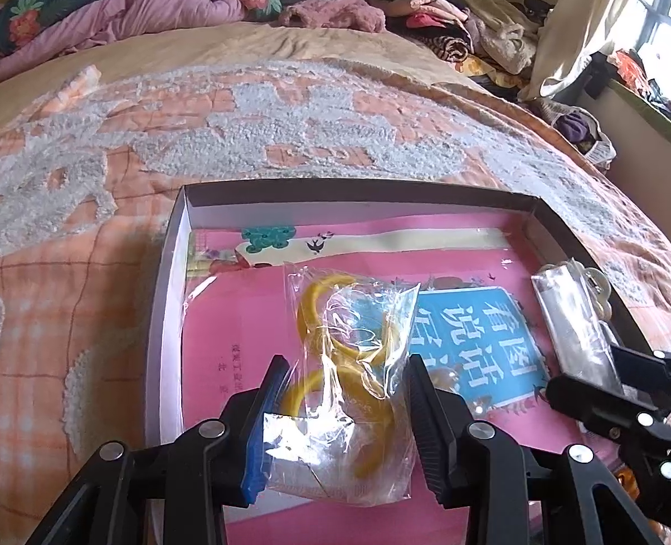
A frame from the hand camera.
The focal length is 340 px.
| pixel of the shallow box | column 345, row 190 |
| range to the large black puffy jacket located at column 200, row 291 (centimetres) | not found |
